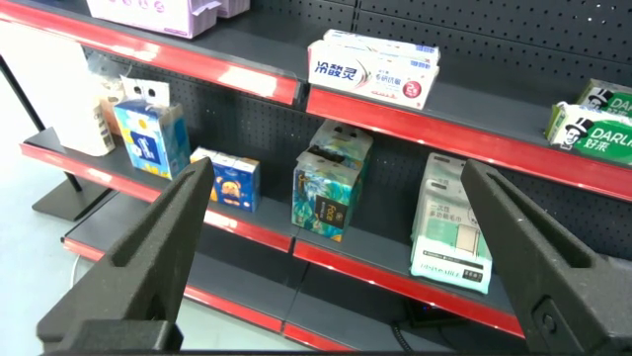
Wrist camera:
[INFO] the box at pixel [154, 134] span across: 14.9 cm
